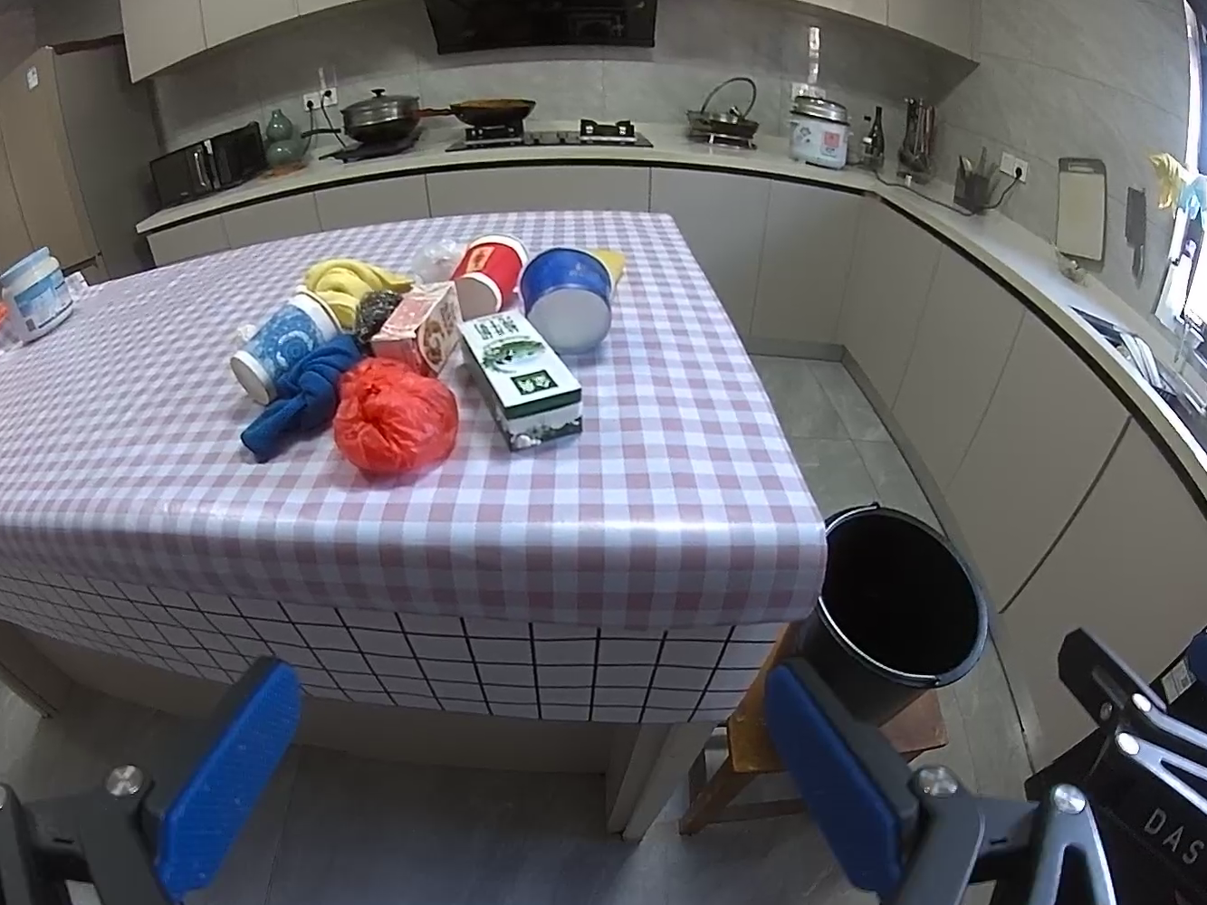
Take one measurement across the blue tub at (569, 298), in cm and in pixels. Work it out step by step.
True size ≈ 7.0 cm
Edges: (520, 298), (610, 304)
Size in the image = sqrt((610 - 520)^2 + (304 - 298)^2) = 90 px
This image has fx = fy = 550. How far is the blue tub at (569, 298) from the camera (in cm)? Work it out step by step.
Depth = focal length * true size / size in the image = 550 * 7.0 / 90 = 42.8 cm
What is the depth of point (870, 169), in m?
1.665
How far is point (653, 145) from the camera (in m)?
1.635
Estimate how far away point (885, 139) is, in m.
1.679
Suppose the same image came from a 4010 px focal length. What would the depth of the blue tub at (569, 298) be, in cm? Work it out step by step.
Depth = focal length * true size / size in the image = 4010 * 7.0 / 90 = 311.9 cm
